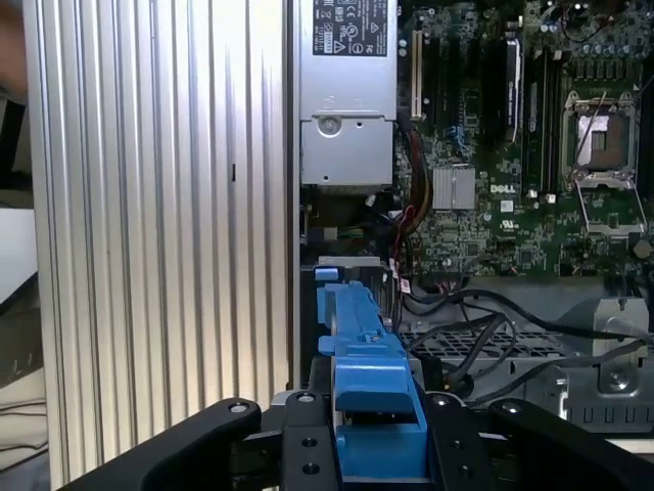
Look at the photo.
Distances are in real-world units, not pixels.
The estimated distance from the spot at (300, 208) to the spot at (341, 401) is 207 mm.
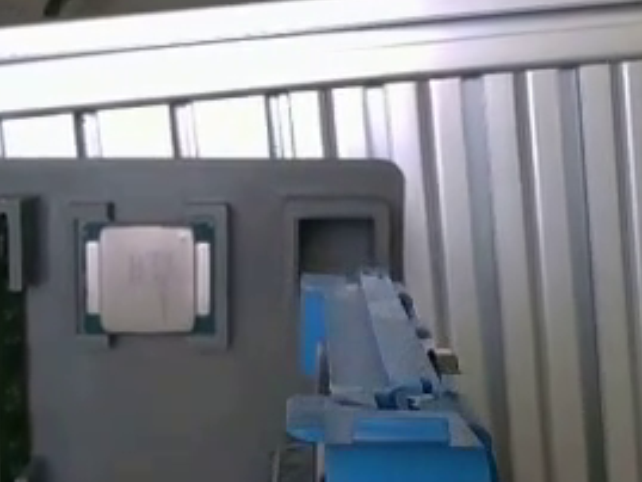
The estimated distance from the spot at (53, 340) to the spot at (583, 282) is 220 mm.
